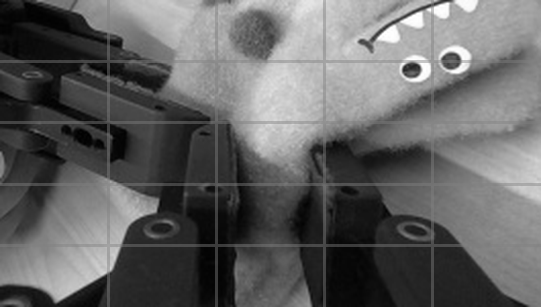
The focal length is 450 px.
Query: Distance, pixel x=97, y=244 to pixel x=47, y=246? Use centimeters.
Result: 3.5
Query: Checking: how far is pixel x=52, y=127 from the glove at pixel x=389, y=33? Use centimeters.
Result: 8.8
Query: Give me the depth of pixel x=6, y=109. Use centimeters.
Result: 10.9
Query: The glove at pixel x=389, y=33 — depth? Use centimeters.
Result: 8.3
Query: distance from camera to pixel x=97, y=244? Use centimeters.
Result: 16.5
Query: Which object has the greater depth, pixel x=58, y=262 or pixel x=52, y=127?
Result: pixel x=58, y=262
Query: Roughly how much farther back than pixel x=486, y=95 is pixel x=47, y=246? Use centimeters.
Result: 10.1
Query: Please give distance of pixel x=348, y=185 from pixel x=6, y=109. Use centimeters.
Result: 9.0
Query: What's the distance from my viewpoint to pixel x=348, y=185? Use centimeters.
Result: 7.5
